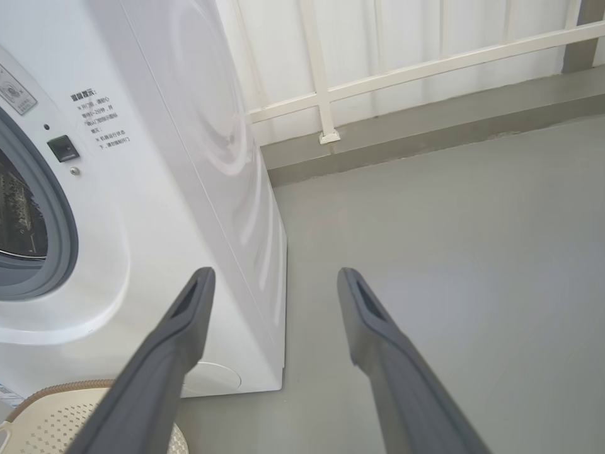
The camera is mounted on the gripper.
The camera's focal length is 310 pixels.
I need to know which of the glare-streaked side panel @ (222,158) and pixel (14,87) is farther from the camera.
glare-streaked side panel @ (222,158)
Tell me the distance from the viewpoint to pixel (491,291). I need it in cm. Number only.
57.3
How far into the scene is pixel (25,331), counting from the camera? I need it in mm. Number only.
404
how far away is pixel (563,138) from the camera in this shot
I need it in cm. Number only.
93.2
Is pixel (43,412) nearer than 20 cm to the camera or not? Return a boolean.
False
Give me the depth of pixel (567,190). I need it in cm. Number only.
74.5
